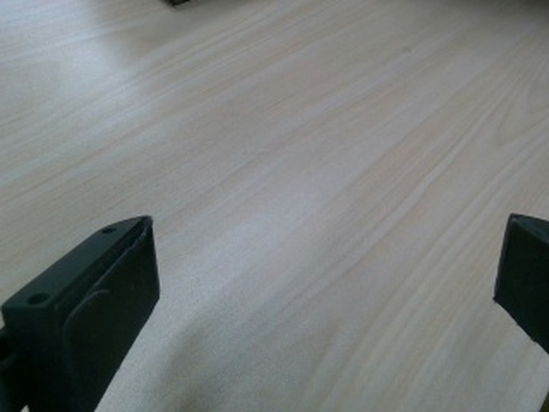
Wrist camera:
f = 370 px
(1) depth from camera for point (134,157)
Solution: 16.5 cm
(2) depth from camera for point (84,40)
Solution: 20.1 cm
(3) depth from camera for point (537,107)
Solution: 21.3 cm
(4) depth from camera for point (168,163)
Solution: 16.5 cm
